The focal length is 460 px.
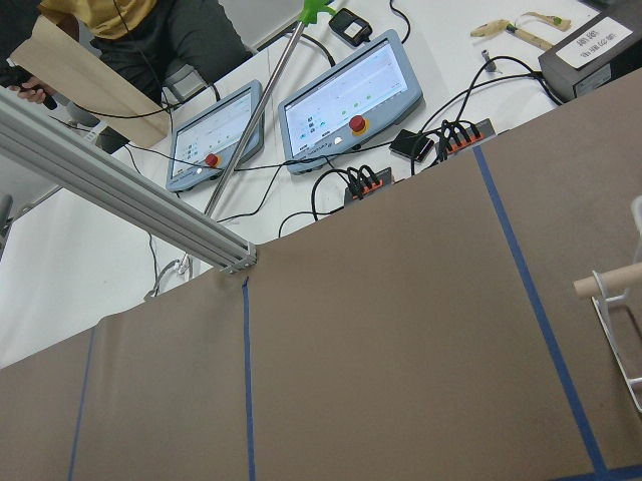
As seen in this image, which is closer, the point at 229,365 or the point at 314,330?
the point at 314,330

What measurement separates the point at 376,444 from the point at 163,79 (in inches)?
57.41

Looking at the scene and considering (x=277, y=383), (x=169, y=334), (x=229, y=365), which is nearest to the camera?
(x=277, y=383)

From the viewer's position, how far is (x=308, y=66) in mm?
1083

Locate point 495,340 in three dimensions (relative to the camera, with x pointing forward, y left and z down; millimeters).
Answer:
(502, -187, 110)

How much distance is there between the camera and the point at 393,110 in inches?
32.72

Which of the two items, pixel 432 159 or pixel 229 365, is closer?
pixel 229 365

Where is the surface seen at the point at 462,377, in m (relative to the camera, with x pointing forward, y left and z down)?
(0.504, -0.153, 0.151)

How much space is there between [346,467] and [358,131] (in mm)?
562

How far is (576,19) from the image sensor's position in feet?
2.412

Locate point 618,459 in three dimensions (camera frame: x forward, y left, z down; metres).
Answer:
(0.402, -0.259, 0.193)

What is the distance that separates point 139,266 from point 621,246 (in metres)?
0.997

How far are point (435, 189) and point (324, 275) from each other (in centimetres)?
19.5

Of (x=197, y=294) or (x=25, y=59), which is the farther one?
(x=25, y=59)

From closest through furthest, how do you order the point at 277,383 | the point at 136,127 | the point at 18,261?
the point at 277,383
the point at 136,127
the point at 18,261

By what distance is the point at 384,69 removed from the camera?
89.1 cm

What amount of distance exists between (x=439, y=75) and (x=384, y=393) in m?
0.584

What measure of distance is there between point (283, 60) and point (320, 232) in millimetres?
504

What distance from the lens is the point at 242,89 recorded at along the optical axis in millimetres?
1137

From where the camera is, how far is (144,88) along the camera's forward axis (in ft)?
5.126

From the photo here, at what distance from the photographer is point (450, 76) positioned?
831 mm

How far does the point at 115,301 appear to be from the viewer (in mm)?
1121

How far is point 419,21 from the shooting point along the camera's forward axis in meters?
0.937
